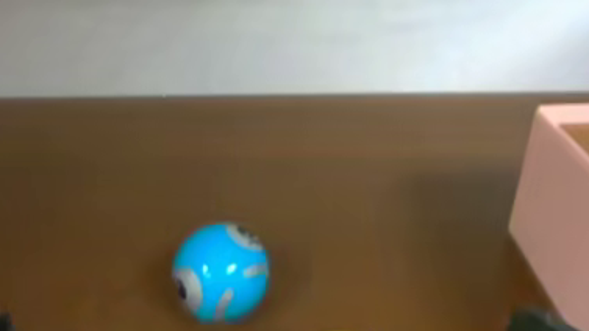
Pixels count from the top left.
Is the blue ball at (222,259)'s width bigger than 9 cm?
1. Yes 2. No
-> 2. No
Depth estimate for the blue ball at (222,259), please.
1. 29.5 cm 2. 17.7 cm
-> 1. 29.5 cm
